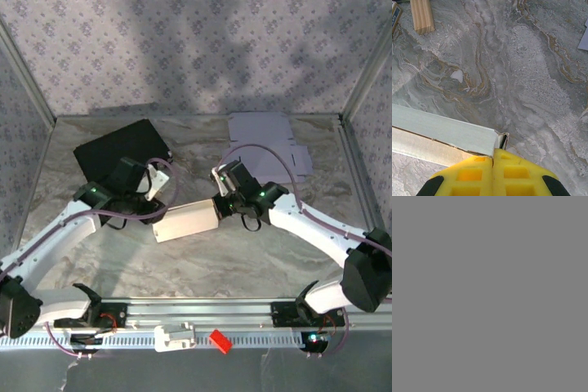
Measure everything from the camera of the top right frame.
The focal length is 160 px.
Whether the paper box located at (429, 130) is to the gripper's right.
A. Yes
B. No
B.
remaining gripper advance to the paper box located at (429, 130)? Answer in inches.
0.3in
